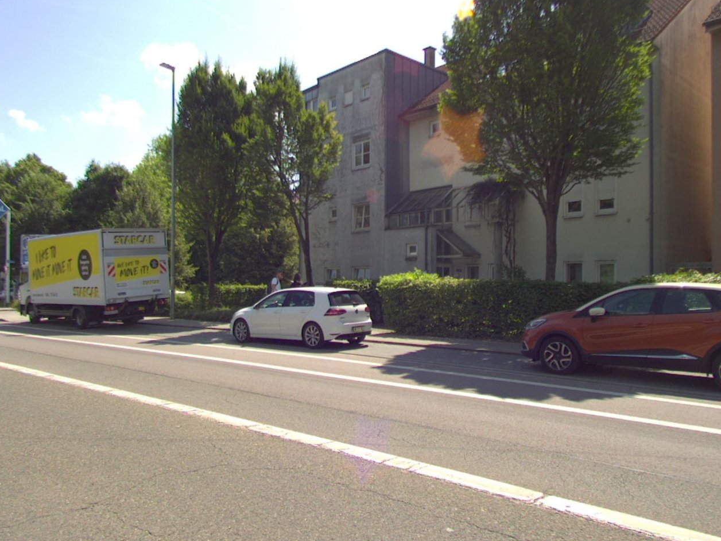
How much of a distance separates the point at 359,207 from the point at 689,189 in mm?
12806

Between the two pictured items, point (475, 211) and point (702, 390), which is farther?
point (475, 211)

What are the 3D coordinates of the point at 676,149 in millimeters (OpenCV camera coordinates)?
(10309, -3862, 19030)

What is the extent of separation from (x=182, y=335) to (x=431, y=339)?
331 inches

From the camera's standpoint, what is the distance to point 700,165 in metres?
20.6

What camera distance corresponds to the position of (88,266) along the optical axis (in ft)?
64.9

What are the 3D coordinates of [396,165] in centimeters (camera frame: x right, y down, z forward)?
(154, -449, 2514)

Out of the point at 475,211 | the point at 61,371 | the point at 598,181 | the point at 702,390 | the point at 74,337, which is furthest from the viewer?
the point at 475,211

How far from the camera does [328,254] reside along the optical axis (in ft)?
89.3

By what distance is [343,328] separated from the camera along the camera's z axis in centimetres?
1335

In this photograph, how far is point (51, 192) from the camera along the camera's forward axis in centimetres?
4898

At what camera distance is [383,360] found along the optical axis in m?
12.0

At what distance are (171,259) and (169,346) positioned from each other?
29.3ft

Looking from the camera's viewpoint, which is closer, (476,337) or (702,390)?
(702,390)

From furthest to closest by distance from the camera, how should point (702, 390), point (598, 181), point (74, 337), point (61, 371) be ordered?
point (598, 181) → point (74, 337) → point (61, 371) → point (702, 390)

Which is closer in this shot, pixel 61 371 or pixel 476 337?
pixel 61 371

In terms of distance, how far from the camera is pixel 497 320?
14737 millimetres

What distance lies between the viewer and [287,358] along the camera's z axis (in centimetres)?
1218

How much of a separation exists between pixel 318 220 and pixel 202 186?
19.9 feet

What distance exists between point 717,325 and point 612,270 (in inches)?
448

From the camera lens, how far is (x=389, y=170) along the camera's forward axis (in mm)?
24743

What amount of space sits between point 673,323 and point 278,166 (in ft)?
46.6

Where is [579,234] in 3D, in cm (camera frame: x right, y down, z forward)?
(748, -119, 1985)
